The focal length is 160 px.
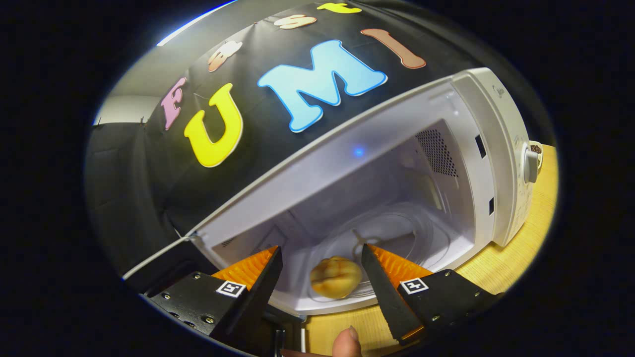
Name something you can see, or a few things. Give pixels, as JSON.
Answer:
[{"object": "wooden table", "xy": [526, 237]}, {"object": "glass turntable", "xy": [397, 237]}, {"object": "white microwave", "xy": [496, 148]}, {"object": "round knob", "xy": [530, 165]}, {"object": "door", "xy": [163, 267]}]

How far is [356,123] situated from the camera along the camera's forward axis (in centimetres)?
9.5

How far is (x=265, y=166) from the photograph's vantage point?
1.566 ft

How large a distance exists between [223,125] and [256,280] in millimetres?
571

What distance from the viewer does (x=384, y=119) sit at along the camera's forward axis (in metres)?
0.093

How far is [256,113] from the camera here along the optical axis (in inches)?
17.34

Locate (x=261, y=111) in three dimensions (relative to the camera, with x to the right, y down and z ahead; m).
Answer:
(-0.191, -0.266, 0.437)

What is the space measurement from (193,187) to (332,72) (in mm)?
703

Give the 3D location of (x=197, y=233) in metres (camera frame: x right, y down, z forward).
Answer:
(-0.122, 0.055, 0.118)

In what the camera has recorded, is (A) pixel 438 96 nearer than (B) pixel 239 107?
Yes

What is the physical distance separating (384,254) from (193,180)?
69.9cm

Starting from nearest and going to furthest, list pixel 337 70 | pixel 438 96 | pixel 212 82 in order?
pixel 438 96 → pixel 337 70 → pixel 212 82

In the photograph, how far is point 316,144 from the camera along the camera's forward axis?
9.9 centimetres

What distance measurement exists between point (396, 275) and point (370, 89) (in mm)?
502

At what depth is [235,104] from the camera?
1.438ft

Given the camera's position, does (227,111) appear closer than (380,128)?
No

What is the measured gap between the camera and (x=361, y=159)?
0.329ft

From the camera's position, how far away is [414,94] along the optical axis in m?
0.085
